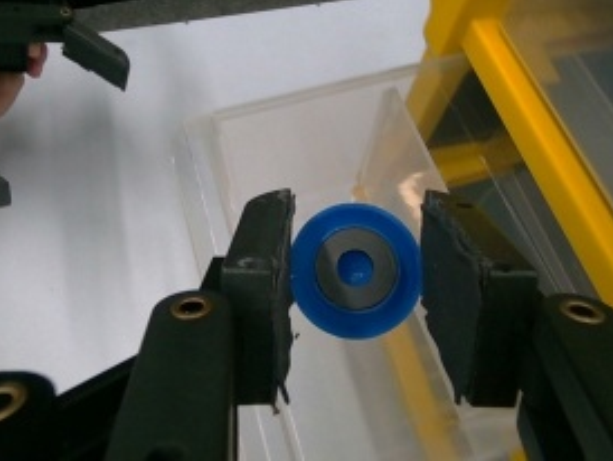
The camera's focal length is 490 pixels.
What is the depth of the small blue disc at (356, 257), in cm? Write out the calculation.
Real size ~ 2.4 cm
Edges: (356, 204), (356, 336)
Size in the image = 336 - 204 = 132 px
Distance from the camera = focal length * real size / size in the image = 490 * 2.4 / 132 = 8.9 cm
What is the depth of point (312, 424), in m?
0.297
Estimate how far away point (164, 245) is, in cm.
34.1
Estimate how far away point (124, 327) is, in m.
0.313
